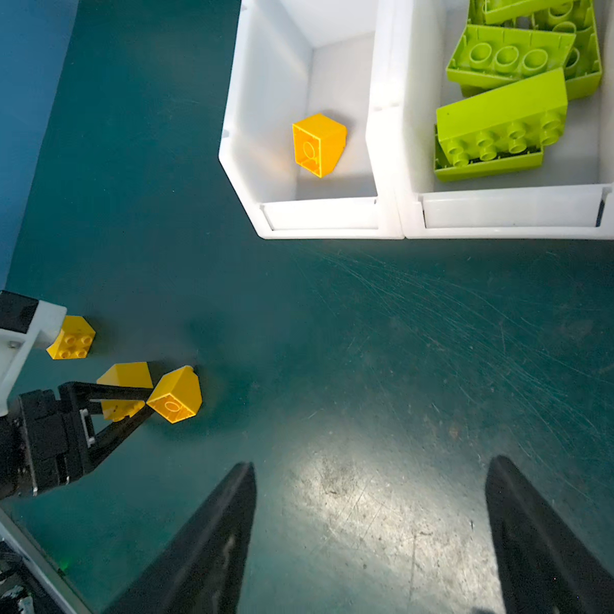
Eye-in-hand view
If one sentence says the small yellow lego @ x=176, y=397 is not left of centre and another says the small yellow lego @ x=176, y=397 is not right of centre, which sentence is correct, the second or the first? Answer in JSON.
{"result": "the second"}
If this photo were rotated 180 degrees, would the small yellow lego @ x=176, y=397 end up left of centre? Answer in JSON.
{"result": "no"}
